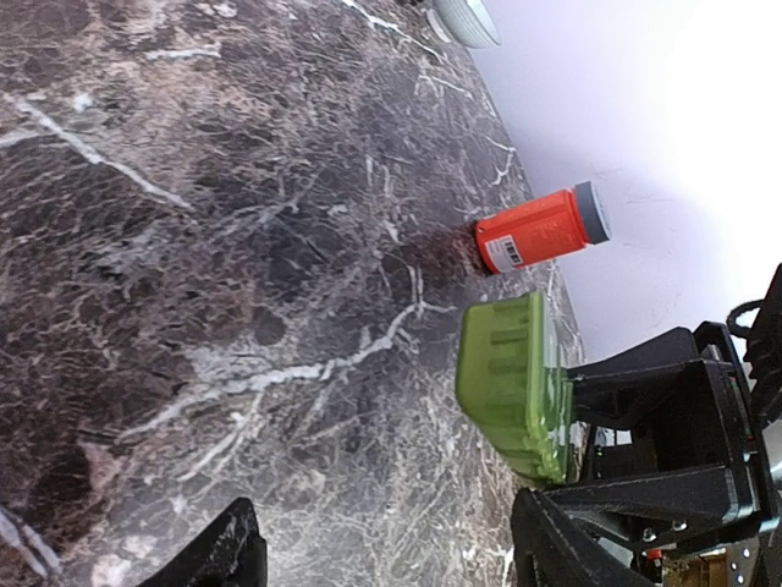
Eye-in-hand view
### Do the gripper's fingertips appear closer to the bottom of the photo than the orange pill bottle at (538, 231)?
yes

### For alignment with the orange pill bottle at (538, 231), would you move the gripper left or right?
right

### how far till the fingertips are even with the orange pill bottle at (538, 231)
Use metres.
around 0.245 metres

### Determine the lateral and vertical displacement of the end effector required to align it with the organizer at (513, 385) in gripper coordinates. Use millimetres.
29 millimetres right; 29 millimetres up

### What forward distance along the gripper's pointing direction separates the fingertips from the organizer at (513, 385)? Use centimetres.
around 1.5 centimetres

